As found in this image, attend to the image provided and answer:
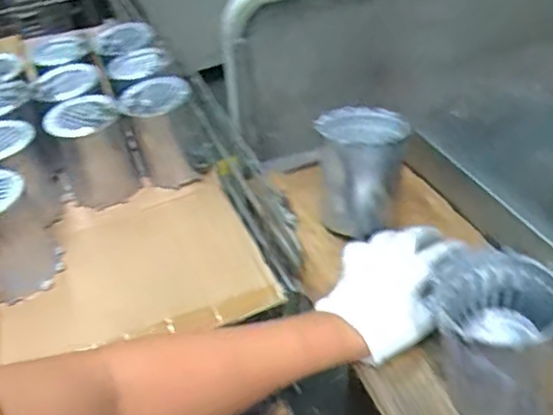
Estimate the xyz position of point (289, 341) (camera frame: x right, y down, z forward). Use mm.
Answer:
(10, 106, 454)

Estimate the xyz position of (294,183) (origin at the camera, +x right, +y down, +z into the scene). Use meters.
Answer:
(0.024, -0.031, 0.760)

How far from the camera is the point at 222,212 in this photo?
28.51 inches

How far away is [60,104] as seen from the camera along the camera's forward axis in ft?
2.350

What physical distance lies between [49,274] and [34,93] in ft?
0.807

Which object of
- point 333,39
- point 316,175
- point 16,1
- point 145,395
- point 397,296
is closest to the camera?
point 145,395

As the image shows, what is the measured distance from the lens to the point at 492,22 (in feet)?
2.504

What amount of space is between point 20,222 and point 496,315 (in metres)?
0.486

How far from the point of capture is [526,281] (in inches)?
18.33

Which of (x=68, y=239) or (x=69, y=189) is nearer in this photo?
(x=68, y=239)

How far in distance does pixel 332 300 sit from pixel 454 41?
16.73 inches

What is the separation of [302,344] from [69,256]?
1.152 ft

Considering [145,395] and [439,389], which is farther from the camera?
[439,389]

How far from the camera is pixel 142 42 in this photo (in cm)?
83.2

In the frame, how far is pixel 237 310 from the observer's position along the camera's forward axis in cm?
59.7

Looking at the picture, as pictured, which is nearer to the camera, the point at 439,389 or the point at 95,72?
the point at 439,389

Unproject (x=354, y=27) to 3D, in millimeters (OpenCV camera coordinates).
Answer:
(93, -215, 685)

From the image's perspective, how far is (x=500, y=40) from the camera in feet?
2.571

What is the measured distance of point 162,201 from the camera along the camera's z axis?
742mm

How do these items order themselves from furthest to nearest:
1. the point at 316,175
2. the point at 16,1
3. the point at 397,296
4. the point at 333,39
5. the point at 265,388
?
1. the point at 16,1
2. the point at 316,175
3. the point at 333,39
4. the point at 397,296
5. the point at 265,388

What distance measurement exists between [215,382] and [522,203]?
0.391 m

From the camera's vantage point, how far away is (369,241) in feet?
1.868

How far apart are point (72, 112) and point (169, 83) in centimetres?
12.5
